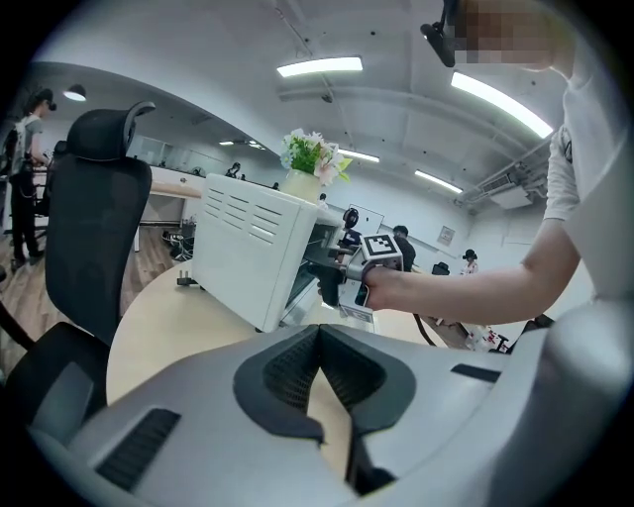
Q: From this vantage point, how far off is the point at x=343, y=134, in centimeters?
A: 337.5 cm
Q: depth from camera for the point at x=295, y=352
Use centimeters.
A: 7.8 cm
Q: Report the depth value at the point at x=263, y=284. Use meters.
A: 0.241 m
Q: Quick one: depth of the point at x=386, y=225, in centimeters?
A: 446.7 cm
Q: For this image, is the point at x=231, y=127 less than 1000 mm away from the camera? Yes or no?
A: no
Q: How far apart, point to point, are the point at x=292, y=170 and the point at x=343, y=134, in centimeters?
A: 434.4 cm
